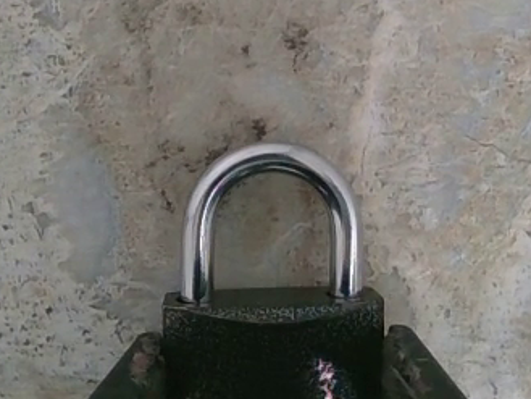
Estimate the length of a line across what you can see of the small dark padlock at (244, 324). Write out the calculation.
Physical size ≈ 3.1 cm
Edges: (163, 324), (383, 324)
Size in pixels = 383 − 163 = 220 px
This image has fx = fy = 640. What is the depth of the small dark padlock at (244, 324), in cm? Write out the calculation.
Depth = focal length × physical size ÷ size in pixels = 640 × 3.1 ÷ 220 = 9.0 cm
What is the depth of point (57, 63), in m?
0.10
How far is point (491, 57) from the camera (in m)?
0.10
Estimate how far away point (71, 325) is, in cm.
9.8
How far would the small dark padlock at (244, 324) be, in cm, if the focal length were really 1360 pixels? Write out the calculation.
Depth = focal length × physical size ÷ size in pixels = 1360 × 3.1 ÷ 220 = 19.2 cm
